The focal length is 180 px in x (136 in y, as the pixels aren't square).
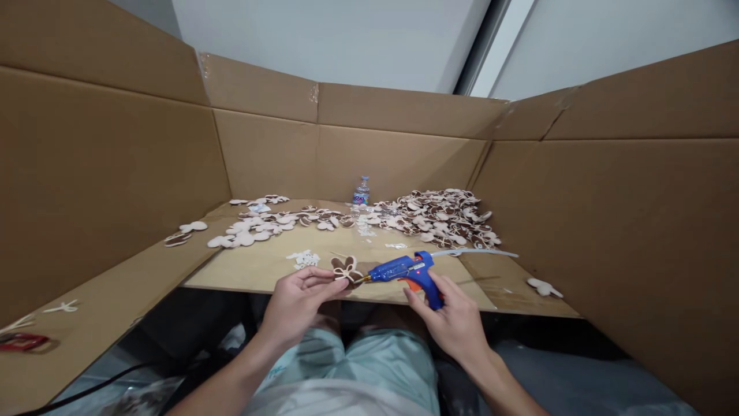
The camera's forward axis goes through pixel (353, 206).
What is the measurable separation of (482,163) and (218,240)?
1.000 m

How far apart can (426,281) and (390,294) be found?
0.165 m

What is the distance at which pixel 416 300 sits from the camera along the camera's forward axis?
0.247 metres

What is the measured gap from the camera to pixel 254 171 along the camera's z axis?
2.470ft

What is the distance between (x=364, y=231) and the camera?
0.639 meters

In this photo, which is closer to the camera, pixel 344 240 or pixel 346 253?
pixel 346 253

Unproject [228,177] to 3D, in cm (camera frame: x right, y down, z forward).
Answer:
(-49.9, -15.5, 72.7)

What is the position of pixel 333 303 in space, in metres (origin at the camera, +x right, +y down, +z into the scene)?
(-0.066, 0.437, 0.613)

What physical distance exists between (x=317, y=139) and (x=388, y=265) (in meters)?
0.730

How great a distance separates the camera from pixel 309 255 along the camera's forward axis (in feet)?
1.578

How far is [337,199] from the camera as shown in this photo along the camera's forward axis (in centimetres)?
90.0

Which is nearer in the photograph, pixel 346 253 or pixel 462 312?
pixel 462 312

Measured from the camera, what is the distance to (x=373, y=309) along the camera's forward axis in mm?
579

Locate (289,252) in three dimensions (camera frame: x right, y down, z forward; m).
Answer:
(-0.172, 0.166, 0.491)

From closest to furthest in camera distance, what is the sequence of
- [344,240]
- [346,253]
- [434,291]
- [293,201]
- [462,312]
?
[462,312] → [434,291] → [346,253] → [344,240] → [293,201]

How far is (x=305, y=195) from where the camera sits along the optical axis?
0.878m

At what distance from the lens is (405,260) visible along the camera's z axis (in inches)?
10.53

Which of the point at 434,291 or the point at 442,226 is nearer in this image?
the point at 434,291

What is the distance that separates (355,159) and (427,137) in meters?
0.323

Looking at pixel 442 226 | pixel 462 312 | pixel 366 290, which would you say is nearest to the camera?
pixel 462 312

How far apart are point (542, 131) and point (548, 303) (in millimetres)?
598

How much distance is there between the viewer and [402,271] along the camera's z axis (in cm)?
25.8

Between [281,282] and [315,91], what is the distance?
82.1 cm
